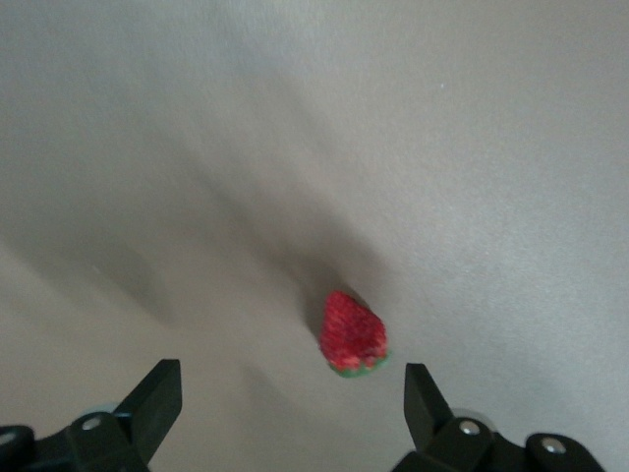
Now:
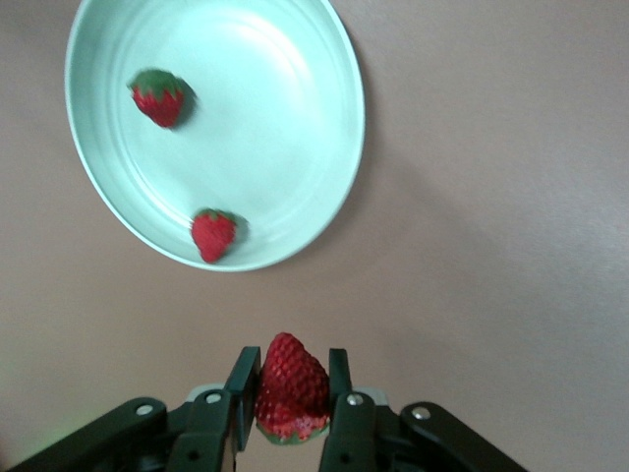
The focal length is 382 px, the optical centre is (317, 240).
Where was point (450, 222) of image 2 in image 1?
out of view
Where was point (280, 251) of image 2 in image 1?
out of view
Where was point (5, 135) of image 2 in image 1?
out of view
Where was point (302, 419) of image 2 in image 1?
moved
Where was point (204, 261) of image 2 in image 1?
out of view
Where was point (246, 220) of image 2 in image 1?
out of view
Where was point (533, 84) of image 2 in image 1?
out of view
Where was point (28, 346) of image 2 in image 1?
out of view
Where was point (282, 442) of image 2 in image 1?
moved
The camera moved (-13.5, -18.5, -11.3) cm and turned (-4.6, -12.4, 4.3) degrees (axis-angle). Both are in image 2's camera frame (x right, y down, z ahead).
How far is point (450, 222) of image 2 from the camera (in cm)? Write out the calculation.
In image 1: out of view, so can't triangulate
Depth ≈ 24.5 cm
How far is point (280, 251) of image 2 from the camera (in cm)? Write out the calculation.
In image 1: out of view, so can't triangulate
Depth ≈ 25.4 cm
